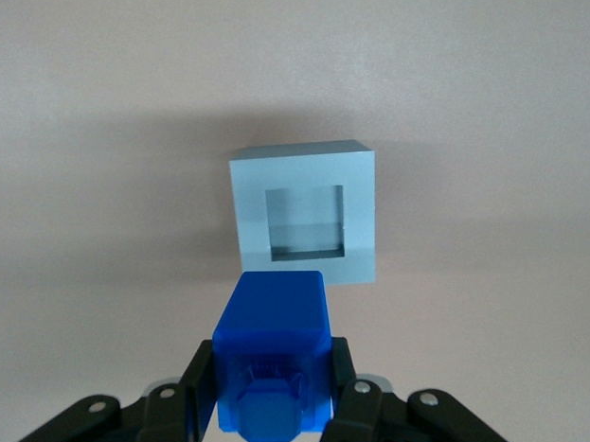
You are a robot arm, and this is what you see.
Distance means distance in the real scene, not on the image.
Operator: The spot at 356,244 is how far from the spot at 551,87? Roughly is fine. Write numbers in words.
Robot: twenty-one centimetres
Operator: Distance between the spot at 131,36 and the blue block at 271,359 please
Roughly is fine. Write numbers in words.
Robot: twenty-seven centimetres
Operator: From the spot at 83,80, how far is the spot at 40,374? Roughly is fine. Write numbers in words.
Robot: twenty-nine centimetres
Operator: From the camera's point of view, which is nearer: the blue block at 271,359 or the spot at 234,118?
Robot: the blue block at 271,359
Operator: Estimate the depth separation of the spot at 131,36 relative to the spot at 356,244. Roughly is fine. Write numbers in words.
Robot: four centimetres
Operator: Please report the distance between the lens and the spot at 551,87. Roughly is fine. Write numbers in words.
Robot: twenty-nine centimetres
